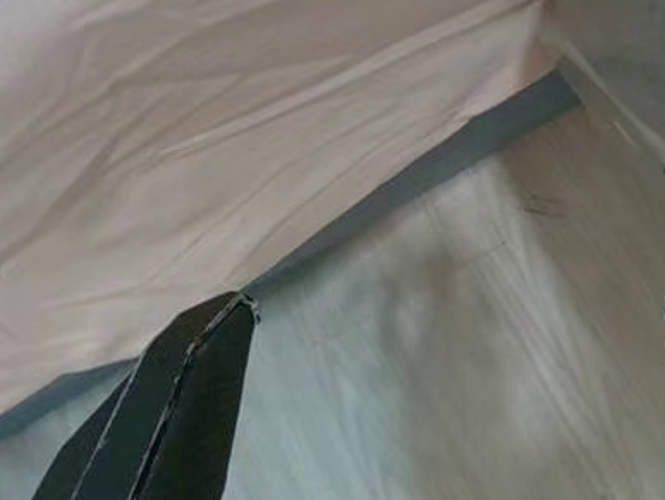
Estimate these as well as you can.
what's the real distance the spot at <298, 12> to the wooden floor at <466, 382> Answer: 37.2 cm.
Calculate the distance from the spot at <598, 463> to the spot at <600, 353>. Answer: 7.5 cm.
Which of the two, the spot at <440, 136> or the spot at <600, 353>, is further from the camera? Answer: The spot at <600, 353>.
which of the spot at <287, 454> and the spot at <598, 463> does the camera see from farther away Answer: The spot at <287, 454>.
Next, the distance between the spot at <287, 454> and the spot at <511, 153>. Answer: 29.4 cm.
